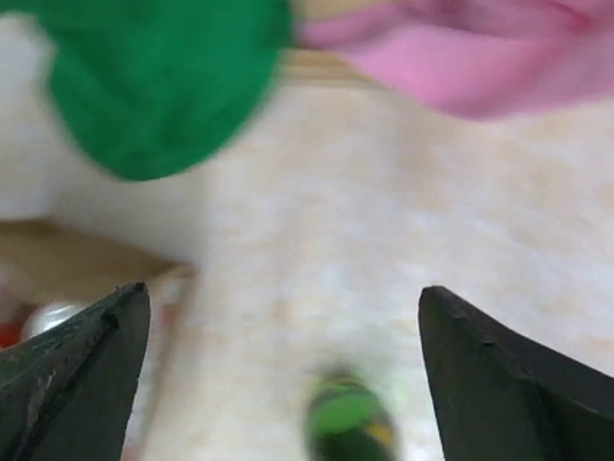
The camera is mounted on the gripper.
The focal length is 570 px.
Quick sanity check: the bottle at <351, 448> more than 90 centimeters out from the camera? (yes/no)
no
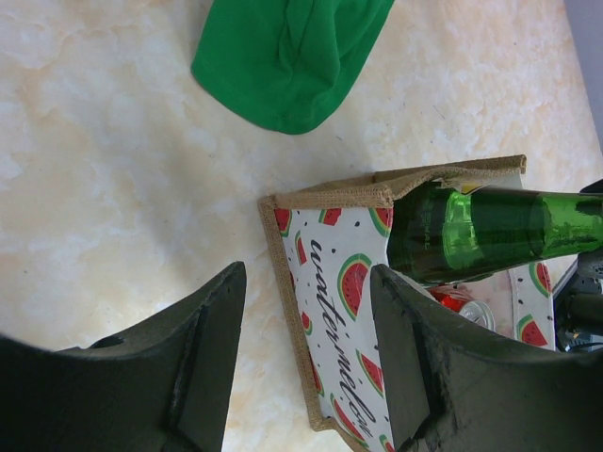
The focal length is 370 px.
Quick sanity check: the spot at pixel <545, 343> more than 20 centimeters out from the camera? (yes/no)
yes
